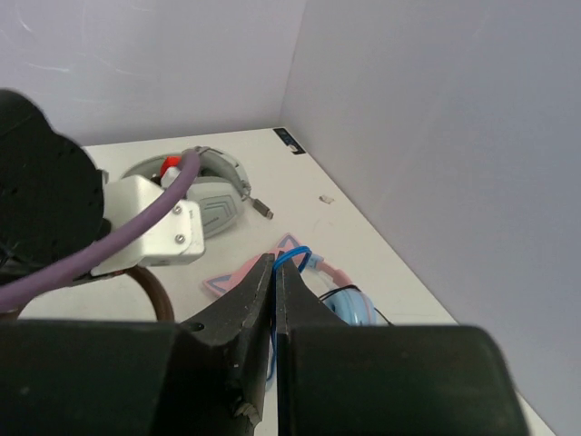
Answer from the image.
[request] Tell me the distance from the viewpoint to the surface at (231, 64). (Unit: cm) Roughly is fine.
[reply] 74
[request] Of the two, the surface at (314, 25) and the surface at (464, 163), which is closest to the camera?
[reply] surface at (464, 163)
[request] How far would I have to move to get from the surface at (464, 163) to the surface at (231, 64) in a straight line in cm? Roughly is fine.
[reply] 50
[request] The surface at (565, 355) is how far from the camera in cm? Roughly is fine.
[reply] 45
